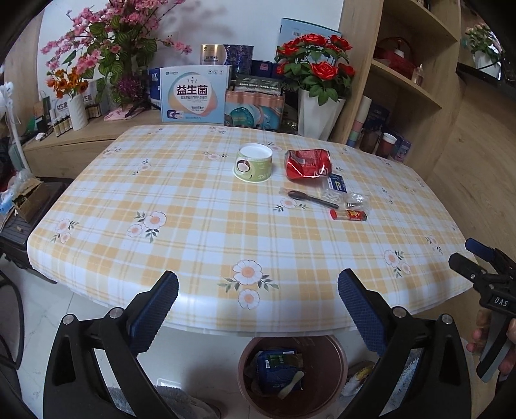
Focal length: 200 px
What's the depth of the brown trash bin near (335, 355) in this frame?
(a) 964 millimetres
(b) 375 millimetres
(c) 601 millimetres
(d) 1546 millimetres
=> (b)
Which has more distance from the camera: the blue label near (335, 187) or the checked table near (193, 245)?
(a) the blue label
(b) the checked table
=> (a)
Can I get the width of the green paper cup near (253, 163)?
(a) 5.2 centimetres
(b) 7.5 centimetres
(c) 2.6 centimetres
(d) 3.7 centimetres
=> (b)
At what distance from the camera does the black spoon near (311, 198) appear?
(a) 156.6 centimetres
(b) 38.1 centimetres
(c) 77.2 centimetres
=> (b)
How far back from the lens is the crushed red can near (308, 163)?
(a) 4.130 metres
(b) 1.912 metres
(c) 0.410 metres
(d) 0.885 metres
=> (c)
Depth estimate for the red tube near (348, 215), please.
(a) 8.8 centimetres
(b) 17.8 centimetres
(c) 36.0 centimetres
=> (c)
